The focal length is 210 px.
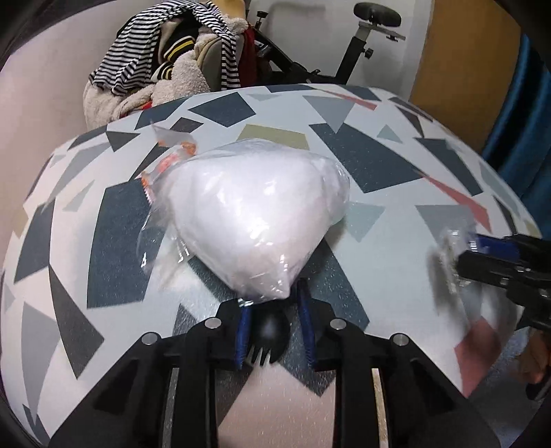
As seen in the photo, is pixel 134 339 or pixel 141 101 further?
pixel 141 101

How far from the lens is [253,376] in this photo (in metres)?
0.10

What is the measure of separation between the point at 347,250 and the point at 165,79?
68.1cm

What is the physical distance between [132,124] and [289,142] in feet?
0.99

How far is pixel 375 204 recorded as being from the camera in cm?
18.1

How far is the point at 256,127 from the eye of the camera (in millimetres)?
258

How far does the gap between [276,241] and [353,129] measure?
25.9 centimetres

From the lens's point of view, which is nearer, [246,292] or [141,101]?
[246,292]

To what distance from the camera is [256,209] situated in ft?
0.30

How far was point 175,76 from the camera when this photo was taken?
407mm

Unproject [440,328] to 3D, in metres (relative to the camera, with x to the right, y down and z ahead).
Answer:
(0.129, 0.077, 0.111)

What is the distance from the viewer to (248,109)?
300mm

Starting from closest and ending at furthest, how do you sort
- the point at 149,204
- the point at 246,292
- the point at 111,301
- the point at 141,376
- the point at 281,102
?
the point at 141,376, the point at 246,292, the point at 111,301, the point at 149,204, the point at 281,102

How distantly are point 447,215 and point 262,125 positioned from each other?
0.26 metres

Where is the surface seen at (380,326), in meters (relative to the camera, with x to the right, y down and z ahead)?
(0.071, 0.065, 0.119)

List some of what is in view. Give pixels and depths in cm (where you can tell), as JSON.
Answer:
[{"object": "exercise bike", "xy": [351, 59], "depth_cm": 64.0}, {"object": "small torn clear-and-orange wrapper", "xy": [173, 141]}, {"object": "patterned table", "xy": [362, 161], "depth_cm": 22.0}, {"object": "black plastic spork", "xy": [267, 339], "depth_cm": 10.9}]

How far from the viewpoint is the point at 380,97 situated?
0.39 metres

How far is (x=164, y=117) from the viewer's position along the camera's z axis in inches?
11.64
